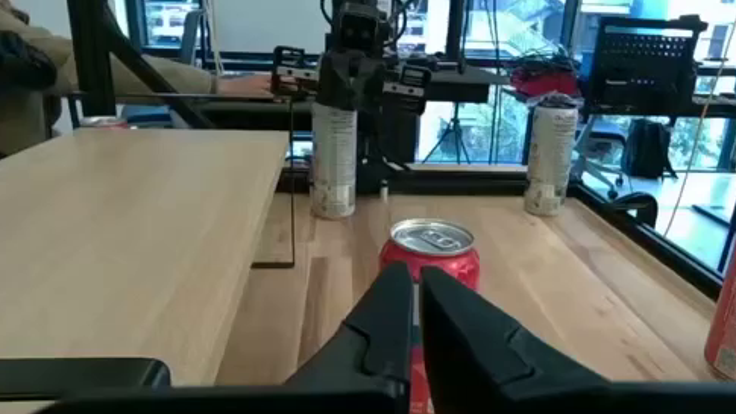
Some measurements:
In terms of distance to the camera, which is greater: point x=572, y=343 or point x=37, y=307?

point x=572, y=343

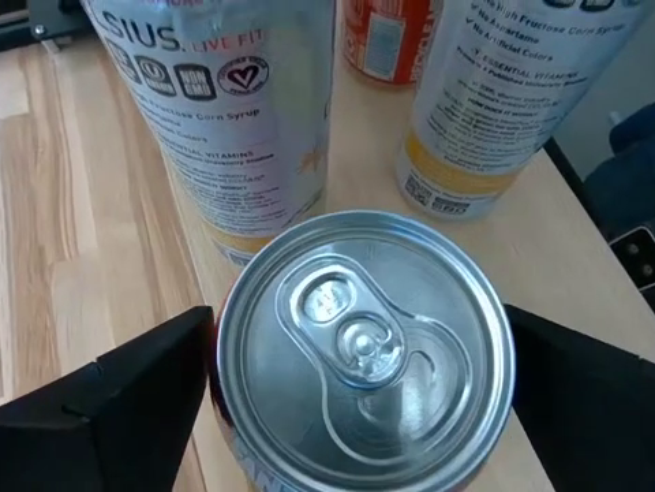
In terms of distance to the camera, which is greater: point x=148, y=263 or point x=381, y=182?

point x=148, y=263

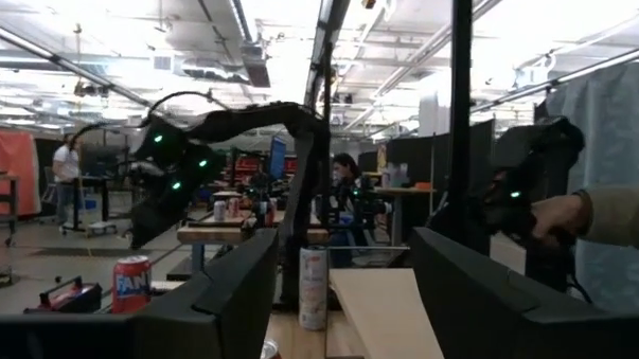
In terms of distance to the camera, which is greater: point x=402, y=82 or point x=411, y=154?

point x=402, y=82

